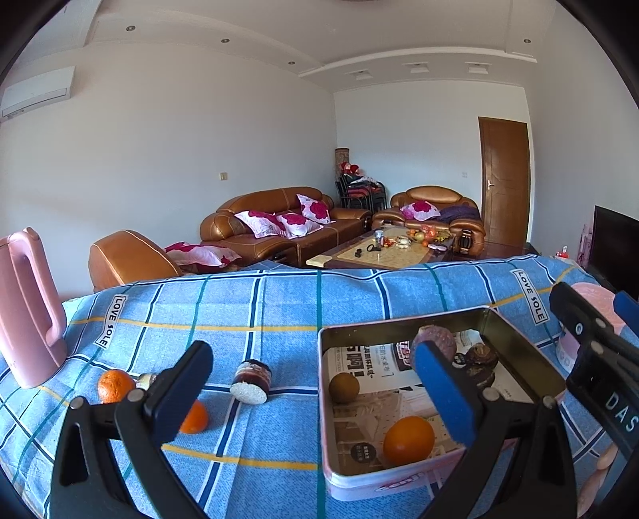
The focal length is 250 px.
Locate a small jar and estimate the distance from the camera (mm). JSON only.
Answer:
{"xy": [251, 382], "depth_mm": 185}

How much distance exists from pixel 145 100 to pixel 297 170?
2.38 metres

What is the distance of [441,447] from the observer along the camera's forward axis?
0.430 feet

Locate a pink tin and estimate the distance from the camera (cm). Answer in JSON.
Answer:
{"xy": [399, 331], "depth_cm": 23.8}

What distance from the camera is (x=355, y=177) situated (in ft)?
12.29

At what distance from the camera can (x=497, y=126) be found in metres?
2.54

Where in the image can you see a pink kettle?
(27,311)

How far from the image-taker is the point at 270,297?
296mm

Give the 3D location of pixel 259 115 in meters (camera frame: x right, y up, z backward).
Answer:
(-0.691, 2.061, -2.677)

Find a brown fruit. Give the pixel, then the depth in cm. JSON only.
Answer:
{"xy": [344, 387], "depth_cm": 18.9}

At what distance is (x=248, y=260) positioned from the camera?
1.80 m

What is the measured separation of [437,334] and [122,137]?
8.336 ft

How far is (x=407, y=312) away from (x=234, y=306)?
0.686 feet

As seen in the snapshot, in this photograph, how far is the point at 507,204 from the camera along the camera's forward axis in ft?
9.61

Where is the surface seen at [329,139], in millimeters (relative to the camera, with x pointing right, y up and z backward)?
(310, 2411, -3943)

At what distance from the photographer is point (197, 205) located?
7.479ft

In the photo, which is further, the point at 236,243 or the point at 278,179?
the point at 278,179

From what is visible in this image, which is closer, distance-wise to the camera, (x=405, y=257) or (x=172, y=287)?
(x=172, y=287)

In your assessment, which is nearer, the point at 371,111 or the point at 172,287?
the point at 172,287

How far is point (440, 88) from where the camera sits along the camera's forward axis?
2.80 meters

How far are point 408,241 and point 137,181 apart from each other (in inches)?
94.62

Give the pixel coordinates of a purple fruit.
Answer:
(433, 343)
